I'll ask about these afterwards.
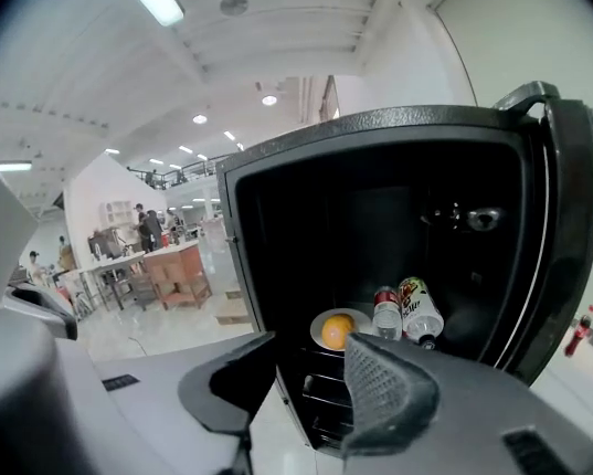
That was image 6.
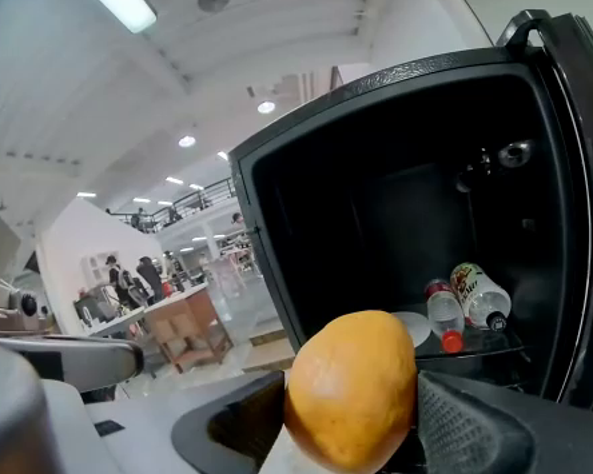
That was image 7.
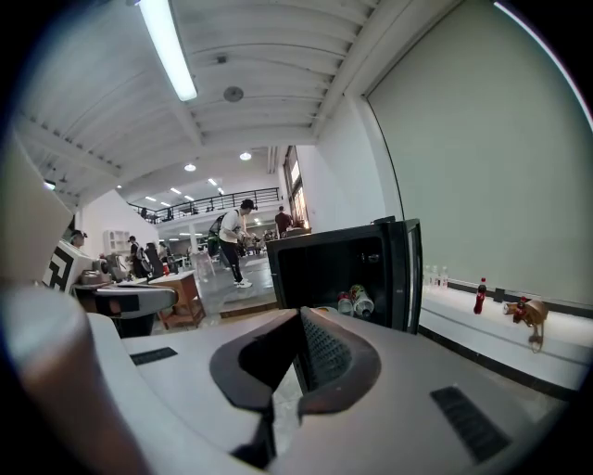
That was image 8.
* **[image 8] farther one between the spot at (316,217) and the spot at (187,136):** The spot at (316,217)
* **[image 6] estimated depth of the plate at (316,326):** 0.38m
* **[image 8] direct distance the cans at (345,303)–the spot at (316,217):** 2.66m
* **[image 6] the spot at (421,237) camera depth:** 0.39m
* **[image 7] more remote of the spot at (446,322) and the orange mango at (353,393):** The spot at (446,322)
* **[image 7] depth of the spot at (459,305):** 0.28m
